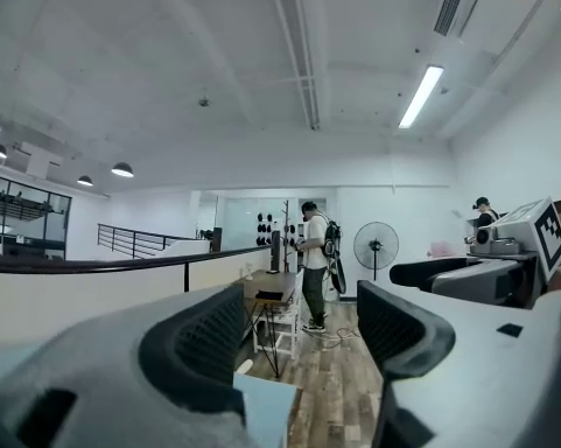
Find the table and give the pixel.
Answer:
(265,414)

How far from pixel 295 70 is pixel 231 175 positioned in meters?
2.439

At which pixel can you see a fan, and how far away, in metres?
[376, 249], 2.627 metres

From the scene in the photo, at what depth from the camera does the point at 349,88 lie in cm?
209.4

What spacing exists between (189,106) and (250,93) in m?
1.357

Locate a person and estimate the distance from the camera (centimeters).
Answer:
(313, 263), 203.5 centimeters

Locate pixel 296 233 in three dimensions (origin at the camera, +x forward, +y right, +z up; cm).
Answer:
(520.6, 47.9, -30.1)

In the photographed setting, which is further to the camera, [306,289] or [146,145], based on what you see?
[146,145]

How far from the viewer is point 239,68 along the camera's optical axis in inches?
79.84

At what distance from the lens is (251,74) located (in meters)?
2.141

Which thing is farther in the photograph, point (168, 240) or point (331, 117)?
point (168, 240)

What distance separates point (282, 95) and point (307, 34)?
1373 millimetres

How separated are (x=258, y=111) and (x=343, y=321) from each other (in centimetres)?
393.7

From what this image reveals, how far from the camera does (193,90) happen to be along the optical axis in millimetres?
2458

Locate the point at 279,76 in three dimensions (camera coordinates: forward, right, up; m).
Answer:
(2.163, -0.067, 2.289)

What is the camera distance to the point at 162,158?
4.208 m

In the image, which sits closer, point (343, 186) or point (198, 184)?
point (343, 186)

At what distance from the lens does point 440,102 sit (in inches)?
67.77

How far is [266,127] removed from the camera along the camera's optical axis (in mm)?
3461

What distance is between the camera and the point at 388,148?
2.798 meters
